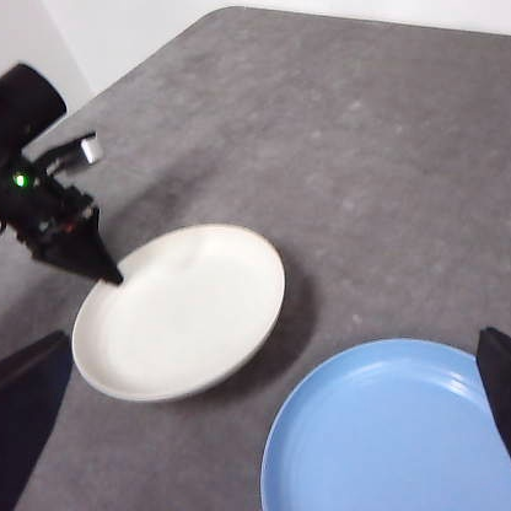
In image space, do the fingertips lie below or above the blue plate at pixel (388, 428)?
Above.
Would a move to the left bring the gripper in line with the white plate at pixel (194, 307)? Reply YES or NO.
YES.
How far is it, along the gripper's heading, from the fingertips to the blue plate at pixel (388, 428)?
22.4 centimeters.
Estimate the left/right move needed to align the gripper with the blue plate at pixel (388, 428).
Right 8.5 centimeters.
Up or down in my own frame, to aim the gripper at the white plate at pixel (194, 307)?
Down.
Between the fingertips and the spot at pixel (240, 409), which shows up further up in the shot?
The fingertips.
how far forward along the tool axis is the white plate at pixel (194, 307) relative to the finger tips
35.3 centimeters.
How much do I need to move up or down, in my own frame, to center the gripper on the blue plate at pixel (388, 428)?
Down 22.6 centimeters.
